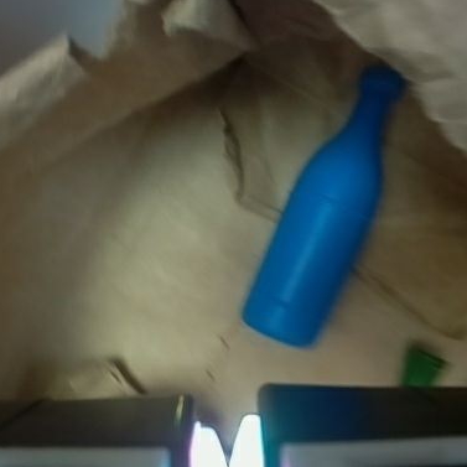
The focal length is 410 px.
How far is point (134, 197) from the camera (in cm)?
18.1
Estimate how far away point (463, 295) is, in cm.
17.3
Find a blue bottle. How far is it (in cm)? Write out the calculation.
Position in the image: (331, 209)
Opposite edges: (295, 188), (370, 220)
Size in pixels = √((370 - 295)² + (220 - 188)²) = 82 px
Actual size ≈ 3.1 cm
Distance = focal length · actual size / size in pixels = 410 · 3.1 / 82 = 15.5 cm
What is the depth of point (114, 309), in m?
0.189
